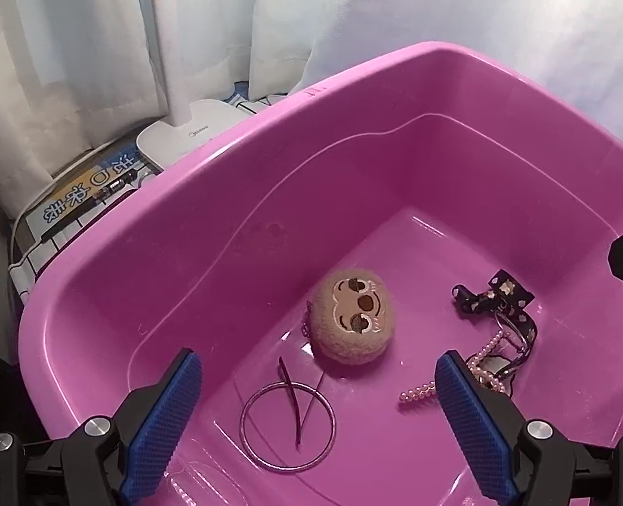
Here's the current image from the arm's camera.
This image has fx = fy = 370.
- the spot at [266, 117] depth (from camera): 18 cm
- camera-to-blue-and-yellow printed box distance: 39 cm
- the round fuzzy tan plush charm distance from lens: 27 cm
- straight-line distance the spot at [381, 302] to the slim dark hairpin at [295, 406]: 11 cm
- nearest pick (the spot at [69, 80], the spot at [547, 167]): The spot at [547, 167]
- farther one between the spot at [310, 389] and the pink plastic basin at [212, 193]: The spot at [310, 389]
